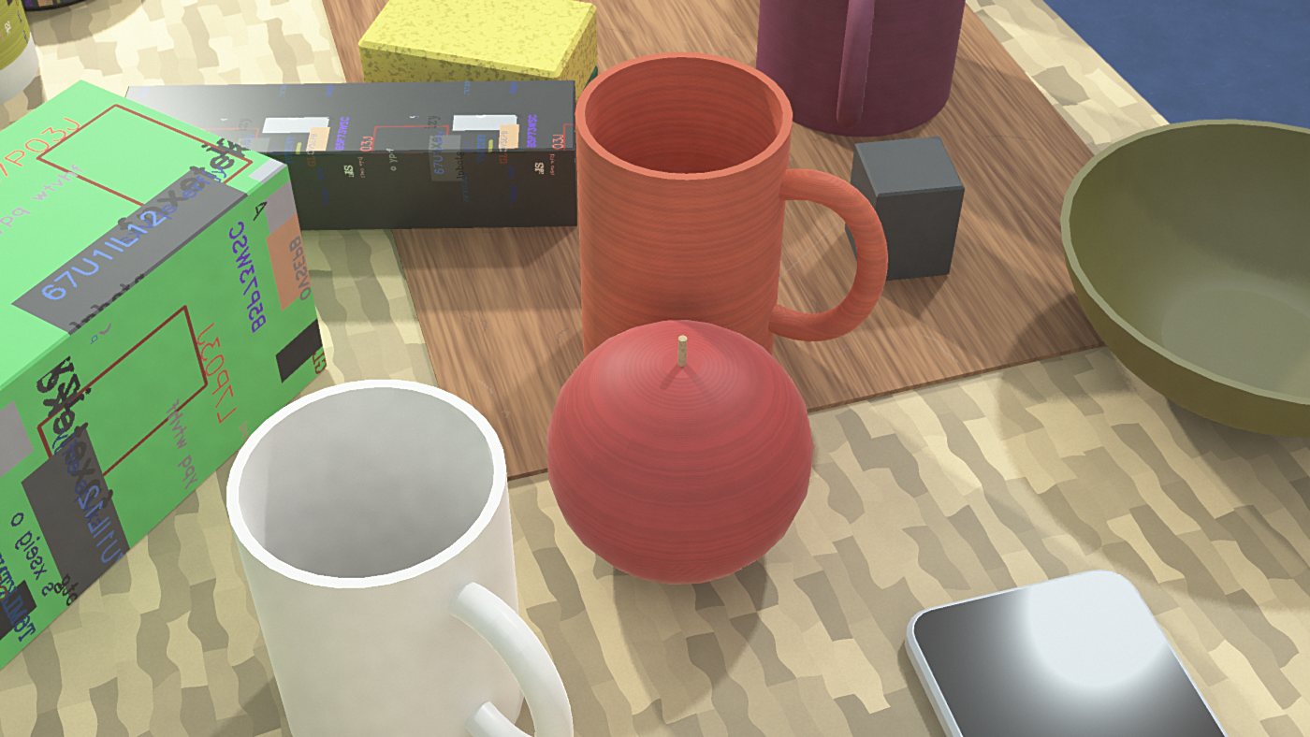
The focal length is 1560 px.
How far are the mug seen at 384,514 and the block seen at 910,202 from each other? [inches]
9.0
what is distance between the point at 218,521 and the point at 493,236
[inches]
6.5
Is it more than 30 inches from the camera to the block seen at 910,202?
No
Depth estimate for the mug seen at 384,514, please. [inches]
18.1
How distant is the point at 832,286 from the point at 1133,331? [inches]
5.0
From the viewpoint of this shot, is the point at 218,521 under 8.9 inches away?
No
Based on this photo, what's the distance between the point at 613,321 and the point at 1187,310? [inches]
8.6
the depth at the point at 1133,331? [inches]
19.8
